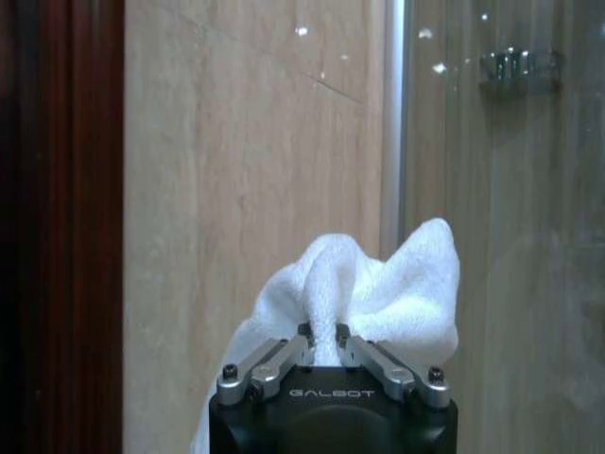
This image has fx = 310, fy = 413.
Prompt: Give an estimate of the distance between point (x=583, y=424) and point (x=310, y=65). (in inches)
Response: 23.7 inches

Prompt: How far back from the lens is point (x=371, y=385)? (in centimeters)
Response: 13.3 centimeters

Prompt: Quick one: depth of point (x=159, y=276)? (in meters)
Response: 0.344 meters

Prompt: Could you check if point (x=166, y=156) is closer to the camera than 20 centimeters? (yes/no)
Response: no

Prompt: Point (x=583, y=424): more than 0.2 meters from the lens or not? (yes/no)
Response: yes

